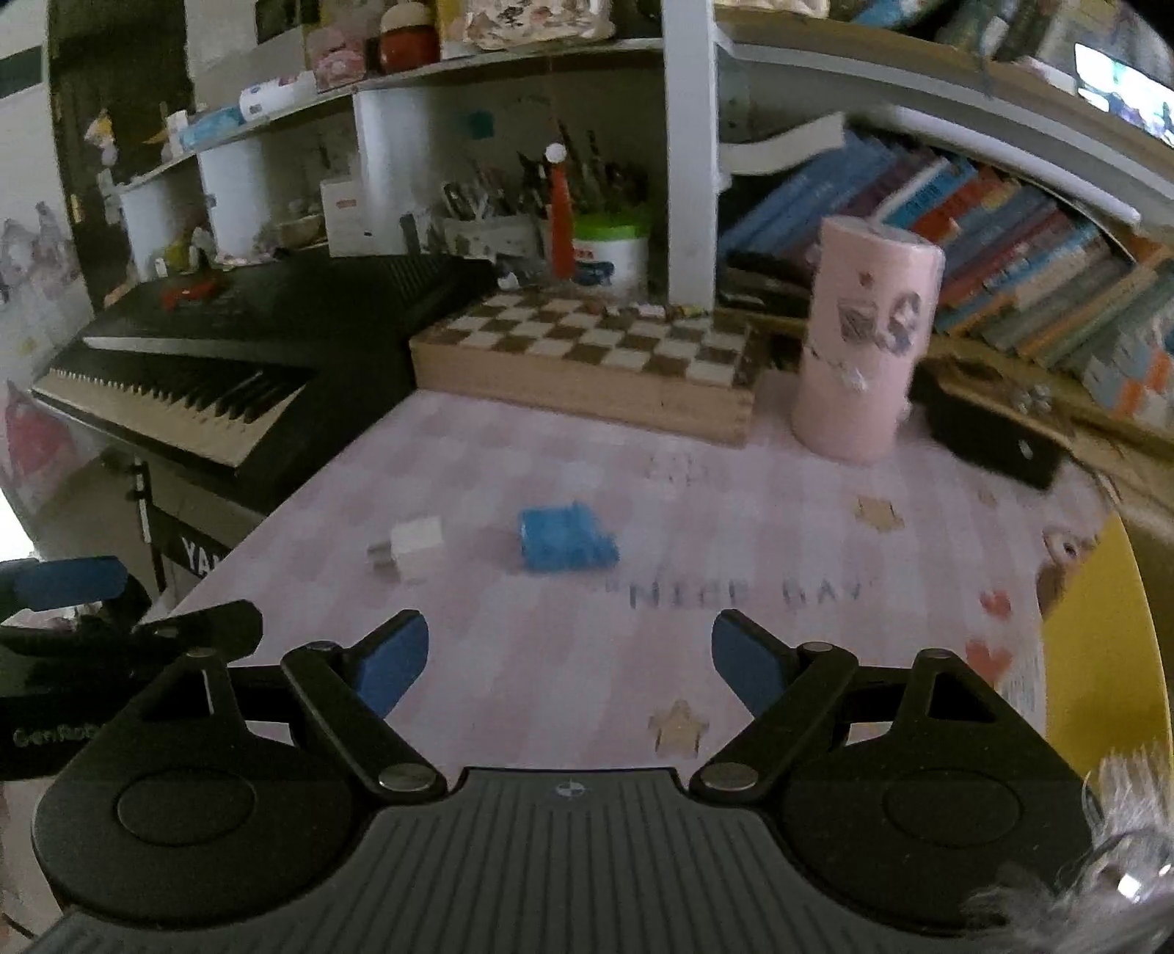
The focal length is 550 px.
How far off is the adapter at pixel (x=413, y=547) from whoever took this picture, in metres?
0.278 metres

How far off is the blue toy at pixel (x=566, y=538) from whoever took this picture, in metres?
0.285 metres

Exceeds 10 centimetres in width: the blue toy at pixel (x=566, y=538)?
no

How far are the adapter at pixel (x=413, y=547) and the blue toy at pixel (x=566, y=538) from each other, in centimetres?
8.0 centimetres

